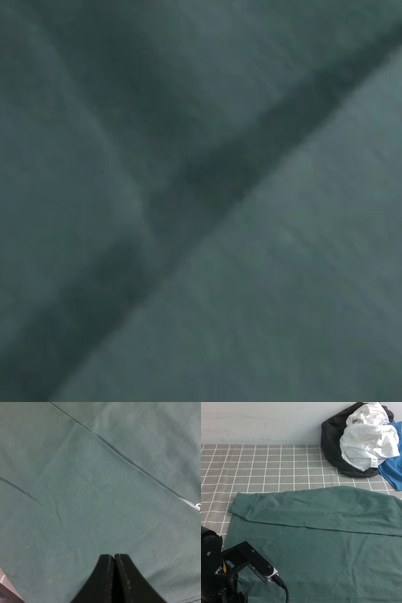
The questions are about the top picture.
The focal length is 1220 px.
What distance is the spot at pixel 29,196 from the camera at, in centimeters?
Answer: around 11.0 cm
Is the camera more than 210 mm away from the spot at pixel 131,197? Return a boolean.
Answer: false
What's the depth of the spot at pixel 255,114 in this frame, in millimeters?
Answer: around 109 mm
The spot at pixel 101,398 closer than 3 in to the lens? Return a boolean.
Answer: false
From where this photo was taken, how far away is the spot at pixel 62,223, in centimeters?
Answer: around 11.0 cm
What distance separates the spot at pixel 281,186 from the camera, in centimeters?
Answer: around 10.9 cm
